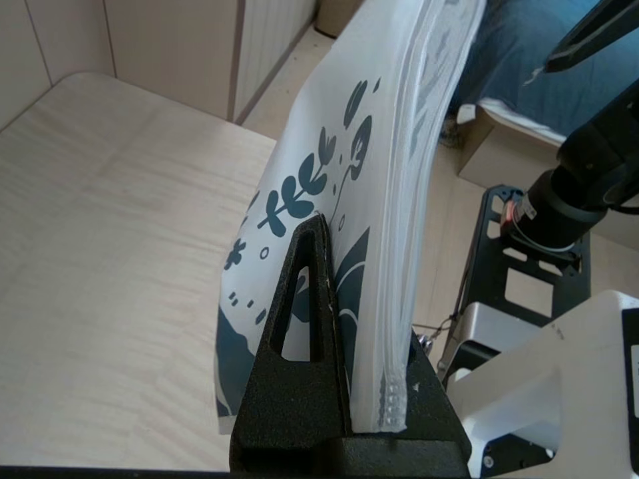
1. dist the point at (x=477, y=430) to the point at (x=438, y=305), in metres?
0.908
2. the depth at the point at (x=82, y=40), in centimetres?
40.4
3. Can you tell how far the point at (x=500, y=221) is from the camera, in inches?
23.8
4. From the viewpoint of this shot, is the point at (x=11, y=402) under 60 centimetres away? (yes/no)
Yes.
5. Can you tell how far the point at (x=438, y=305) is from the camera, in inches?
50.4
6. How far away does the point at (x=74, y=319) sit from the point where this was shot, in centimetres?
29.1
